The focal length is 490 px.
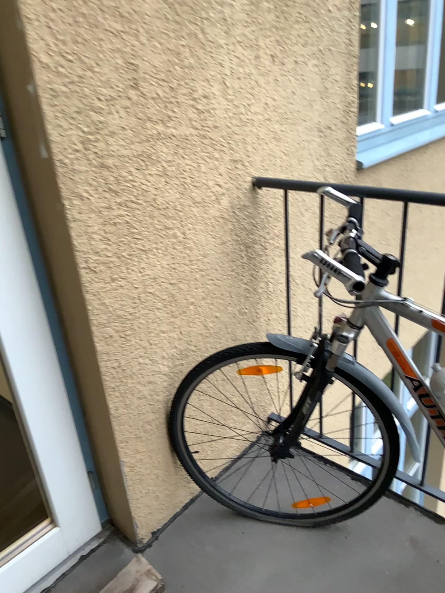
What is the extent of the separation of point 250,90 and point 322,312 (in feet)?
2.95

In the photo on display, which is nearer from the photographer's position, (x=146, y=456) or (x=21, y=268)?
(x=21, y=268)

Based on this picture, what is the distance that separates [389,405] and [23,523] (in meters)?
1.31

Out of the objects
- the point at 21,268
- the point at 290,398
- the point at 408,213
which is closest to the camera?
the point at 21,268

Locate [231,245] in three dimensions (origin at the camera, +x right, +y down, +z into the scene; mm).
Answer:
(34, -146, 1609)

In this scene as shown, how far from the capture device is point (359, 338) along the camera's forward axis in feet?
5.85

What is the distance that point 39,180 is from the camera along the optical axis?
46.3 inches

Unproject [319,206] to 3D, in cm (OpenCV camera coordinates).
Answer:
(36, -30, 179)

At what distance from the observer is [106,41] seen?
1121mm

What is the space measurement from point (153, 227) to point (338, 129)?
0.99 m

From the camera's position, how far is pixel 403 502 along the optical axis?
1604mm

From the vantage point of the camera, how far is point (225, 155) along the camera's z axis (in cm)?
150

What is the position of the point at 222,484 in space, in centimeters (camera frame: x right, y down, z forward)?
(0, 69, 175)

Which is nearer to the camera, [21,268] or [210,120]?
[21,268]

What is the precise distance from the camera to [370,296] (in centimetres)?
114

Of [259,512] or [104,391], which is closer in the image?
[104,391]

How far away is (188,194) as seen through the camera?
1.42 metres

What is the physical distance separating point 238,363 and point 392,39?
1.92m

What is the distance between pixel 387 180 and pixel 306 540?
1.60 meters

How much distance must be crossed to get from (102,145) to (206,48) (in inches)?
17.2

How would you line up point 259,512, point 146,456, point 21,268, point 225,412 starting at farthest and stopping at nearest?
point 225,412
point 259,512
point 146,456
point 21,268

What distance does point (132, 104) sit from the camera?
1203mm

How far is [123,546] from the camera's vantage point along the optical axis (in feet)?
5.26
